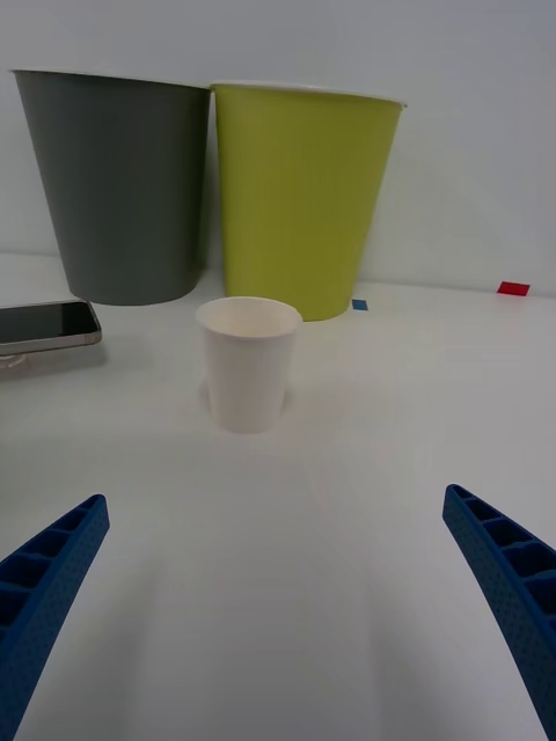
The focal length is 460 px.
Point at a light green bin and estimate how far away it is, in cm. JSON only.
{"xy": [304, 197], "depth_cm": 44.7}
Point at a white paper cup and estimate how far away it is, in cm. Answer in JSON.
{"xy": [248, 361], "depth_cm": 28.9}
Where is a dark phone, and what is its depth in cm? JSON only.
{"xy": [48, 327], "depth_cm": 37.6}
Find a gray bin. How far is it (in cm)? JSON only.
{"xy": [122, 185], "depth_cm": 45.6}
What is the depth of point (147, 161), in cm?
45.1
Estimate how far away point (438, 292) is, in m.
0.66
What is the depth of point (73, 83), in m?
0.40
